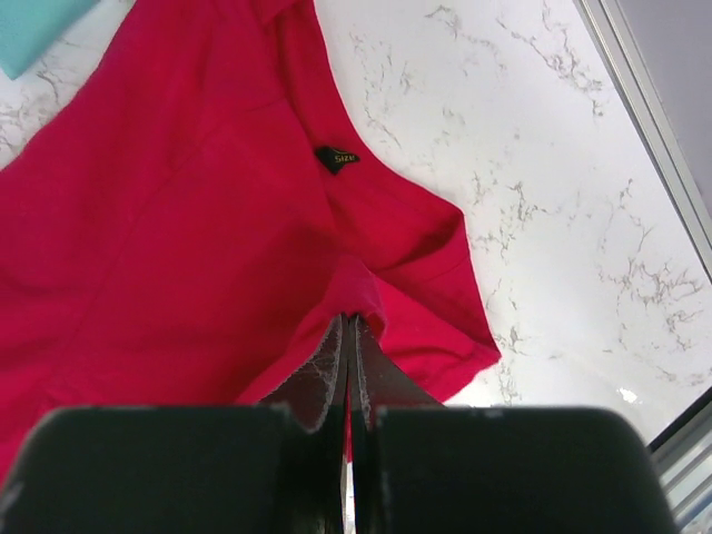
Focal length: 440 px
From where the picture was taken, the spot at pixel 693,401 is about 35.3cm away.
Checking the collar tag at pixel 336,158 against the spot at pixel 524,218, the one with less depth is the collar tag at pixel 336,158.
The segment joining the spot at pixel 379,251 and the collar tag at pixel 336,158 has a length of 5.8cm.
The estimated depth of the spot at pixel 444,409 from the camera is 3.4cm.
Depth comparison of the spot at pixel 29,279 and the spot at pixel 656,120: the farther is the spot at pixel 656,120.
